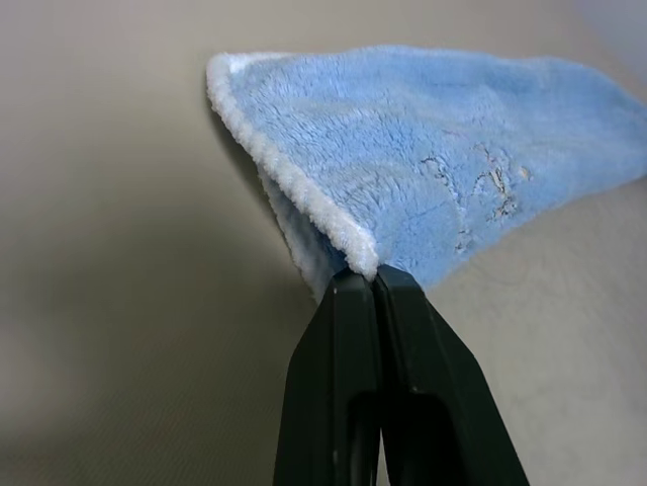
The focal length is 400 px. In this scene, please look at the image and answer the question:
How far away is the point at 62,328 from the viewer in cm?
9.1

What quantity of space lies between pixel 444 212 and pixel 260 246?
0.193ft

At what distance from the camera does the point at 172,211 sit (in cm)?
11.6

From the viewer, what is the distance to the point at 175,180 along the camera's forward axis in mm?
120

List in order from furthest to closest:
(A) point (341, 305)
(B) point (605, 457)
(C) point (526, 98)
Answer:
(C) point (526, 98)
(B) point (605, 457)
(A) point (341, 305)

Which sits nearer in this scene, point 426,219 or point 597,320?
point 426,219

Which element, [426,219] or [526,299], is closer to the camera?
[426,219]

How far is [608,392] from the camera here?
0.176 metres

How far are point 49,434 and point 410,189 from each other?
0.348 ft

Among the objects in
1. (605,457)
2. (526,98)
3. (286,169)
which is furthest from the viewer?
(526,98)

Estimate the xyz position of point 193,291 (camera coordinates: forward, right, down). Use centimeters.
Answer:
(10.8, -3.5, 1.3)

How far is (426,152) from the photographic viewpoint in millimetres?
137

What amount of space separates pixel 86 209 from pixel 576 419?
0.190m

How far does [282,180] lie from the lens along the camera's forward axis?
11.1 centimetres

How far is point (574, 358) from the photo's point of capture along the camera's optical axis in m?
0.176

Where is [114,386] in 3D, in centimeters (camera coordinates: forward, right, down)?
(9.0, -4.8, 3.2)

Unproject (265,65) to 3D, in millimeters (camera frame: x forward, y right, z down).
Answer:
(143, -21, -65)

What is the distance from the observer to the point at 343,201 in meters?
0.102

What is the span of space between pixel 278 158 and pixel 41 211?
6.2cm

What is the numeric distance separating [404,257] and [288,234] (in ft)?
0.117

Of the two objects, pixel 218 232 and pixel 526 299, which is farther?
pixel 526 299

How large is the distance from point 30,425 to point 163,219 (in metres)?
0.057

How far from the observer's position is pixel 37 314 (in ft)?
0.294
